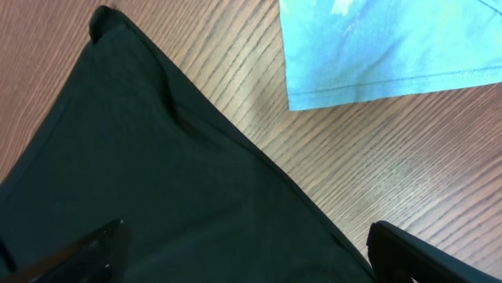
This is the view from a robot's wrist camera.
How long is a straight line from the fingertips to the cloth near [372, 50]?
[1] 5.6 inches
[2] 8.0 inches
2
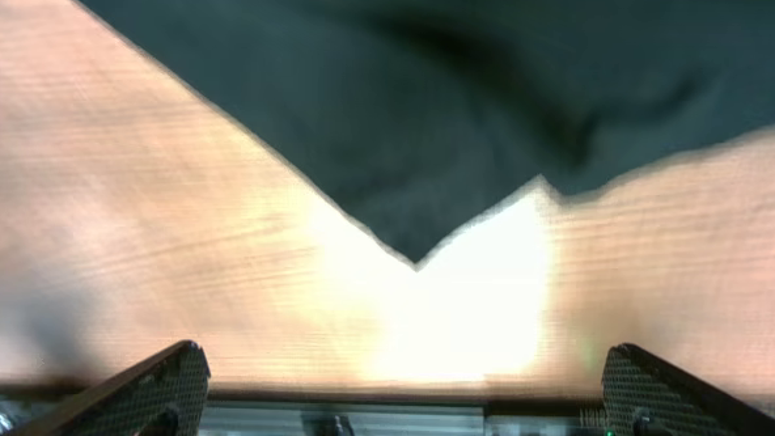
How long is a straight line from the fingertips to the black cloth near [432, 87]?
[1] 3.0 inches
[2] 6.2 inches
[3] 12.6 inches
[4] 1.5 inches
2
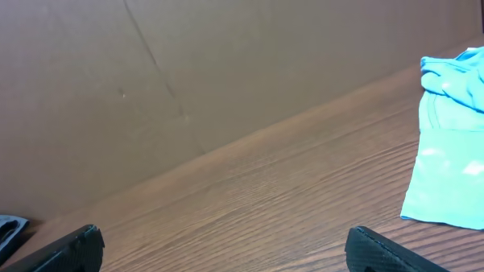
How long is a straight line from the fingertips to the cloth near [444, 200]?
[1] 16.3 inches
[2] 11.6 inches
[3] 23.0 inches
2
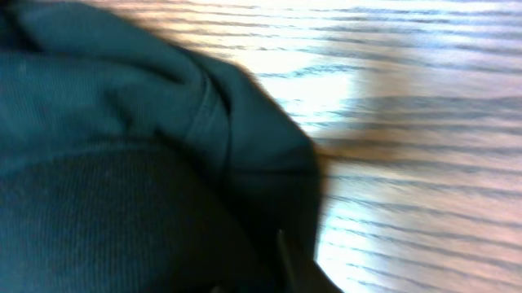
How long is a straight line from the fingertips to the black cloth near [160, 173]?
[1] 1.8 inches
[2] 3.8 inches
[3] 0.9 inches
1
